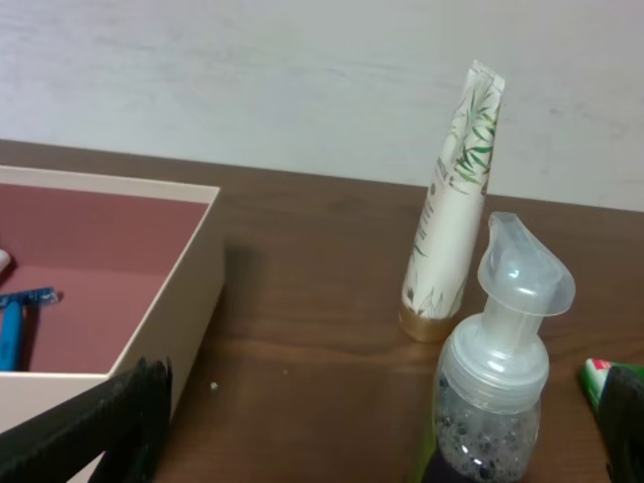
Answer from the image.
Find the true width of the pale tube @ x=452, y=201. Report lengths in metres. 0.042 metres
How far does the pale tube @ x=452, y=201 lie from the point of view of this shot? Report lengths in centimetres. 28.9 centimetres
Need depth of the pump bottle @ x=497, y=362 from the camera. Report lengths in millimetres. 166 millimetres
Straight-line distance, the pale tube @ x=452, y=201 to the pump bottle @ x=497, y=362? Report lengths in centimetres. 14.3 centimetres
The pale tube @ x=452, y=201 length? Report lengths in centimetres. 20.8 centimetres
